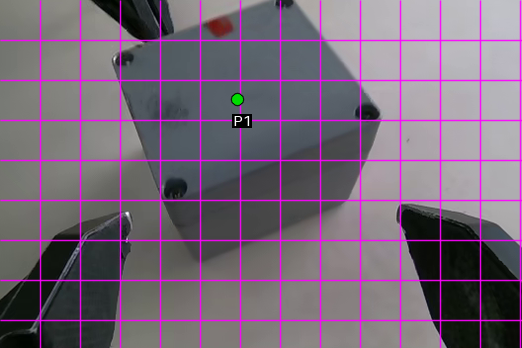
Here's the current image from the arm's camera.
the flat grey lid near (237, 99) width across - 72 mm
